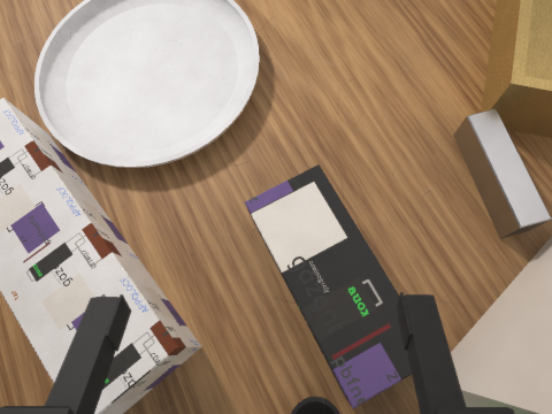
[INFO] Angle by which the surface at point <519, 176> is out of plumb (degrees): 90°
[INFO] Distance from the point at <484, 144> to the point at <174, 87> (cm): 24.7 centimetres
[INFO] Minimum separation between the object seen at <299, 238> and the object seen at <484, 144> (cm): 9.4 centimetres
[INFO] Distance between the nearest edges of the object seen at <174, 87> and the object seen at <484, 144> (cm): 16.1 centimetres
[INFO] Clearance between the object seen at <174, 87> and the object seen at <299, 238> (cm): 6.5 centimetres
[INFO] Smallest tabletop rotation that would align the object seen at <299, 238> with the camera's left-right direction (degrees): 63°
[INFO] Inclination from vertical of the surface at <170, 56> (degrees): 90°
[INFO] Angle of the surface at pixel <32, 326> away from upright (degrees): 90°
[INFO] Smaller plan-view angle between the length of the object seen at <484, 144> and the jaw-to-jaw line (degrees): 75°
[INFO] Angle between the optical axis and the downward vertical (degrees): 19°
